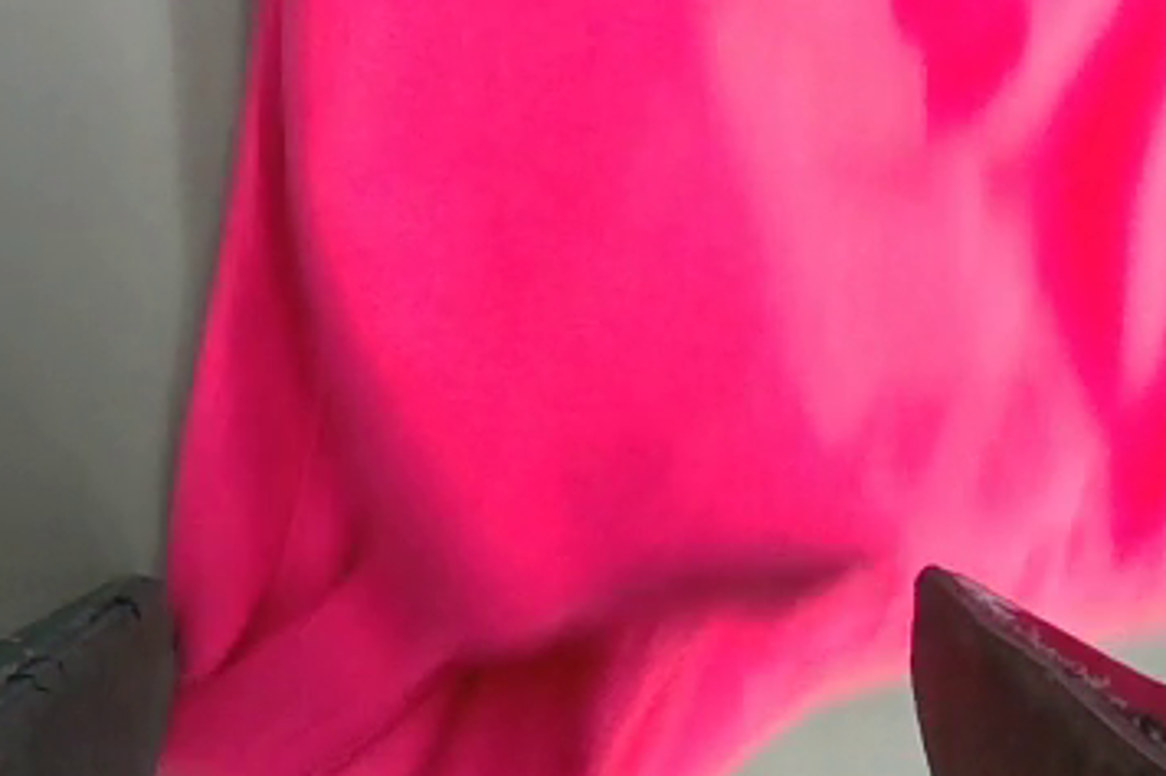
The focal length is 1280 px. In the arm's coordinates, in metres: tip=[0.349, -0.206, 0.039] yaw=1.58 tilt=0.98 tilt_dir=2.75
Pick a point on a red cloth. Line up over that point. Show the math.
Red cloth: at (817, 162)
Spot straight below the gripper: (500, 598)
Offset right in the image ≈ 0.052 m
Offset up in the image ≈ 0.059 m
Image right, in the arm's axes = (cos(yaw), sin(yaw)) = (cos(1.58), sin(1.58)) = (-0.009, 1.000)
Image up, in the arm's axes = (-sin(yaw), cos(yaw)) = (-1.000, -0.009)
Move = offset right · image right + offset up · image up = 0.052 · (-0.009, 1.000) + 0.059 · (-1.000, -0.009) = (-0.059, 0.051) m
Target = tip + move = (0.349, -0.206) + (-0.059, 0.051) = (0.290, -0.155) m
Distance to move = √((-0.059)² + 0.051²) = 0.078 m
Already lined up (within 0.02 m)? 0.078 ≥ 0.02, so no
